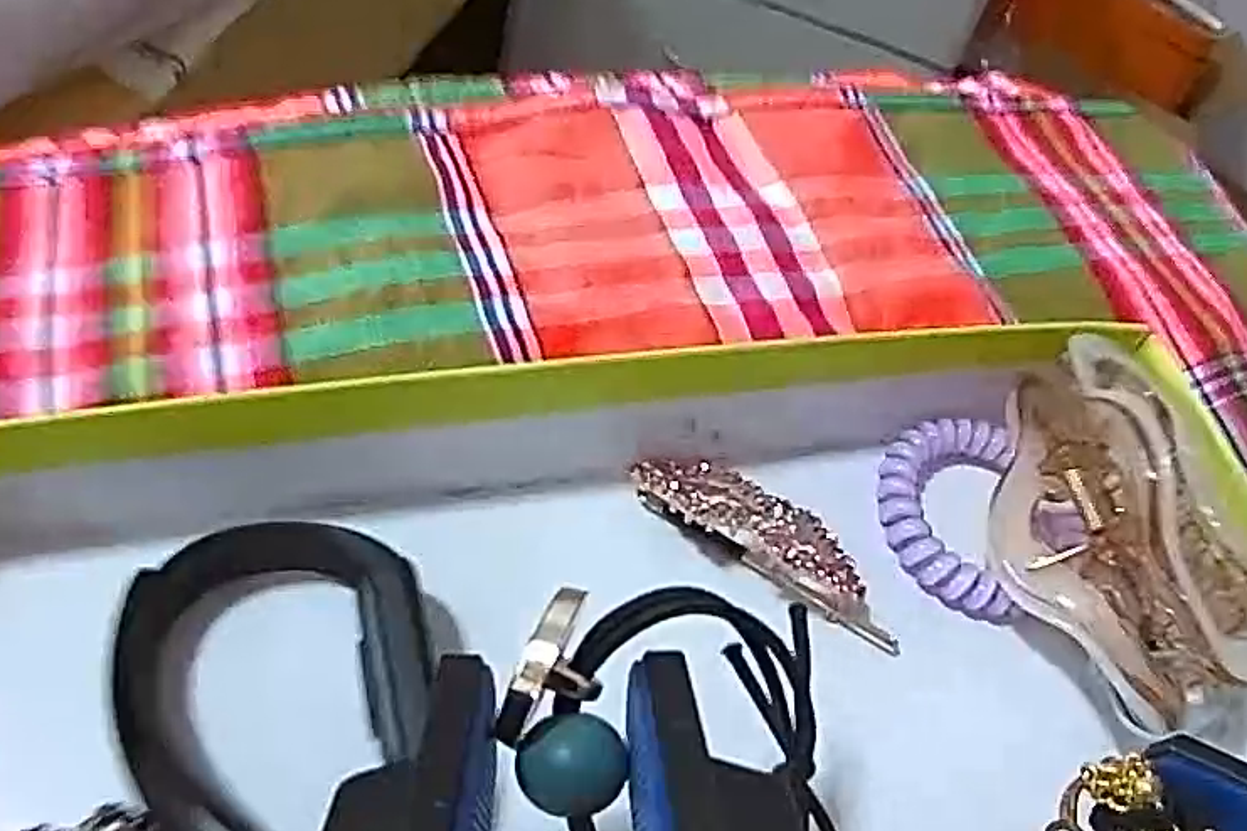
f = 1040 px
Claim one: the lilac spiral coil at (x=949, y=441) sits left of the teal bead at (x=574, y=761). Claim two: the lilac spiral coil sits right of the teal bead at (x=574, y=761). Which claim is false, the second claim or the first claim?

The first claim

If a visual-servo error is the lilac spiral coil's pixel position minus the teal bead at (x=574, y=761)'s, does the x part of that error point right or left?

Right

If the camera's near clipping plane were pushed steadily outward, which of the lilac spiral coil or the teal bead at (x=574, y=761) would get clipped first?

The teal bead

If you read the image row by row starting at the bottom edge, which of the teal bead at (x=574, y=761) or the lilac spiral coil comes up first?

The teal bead

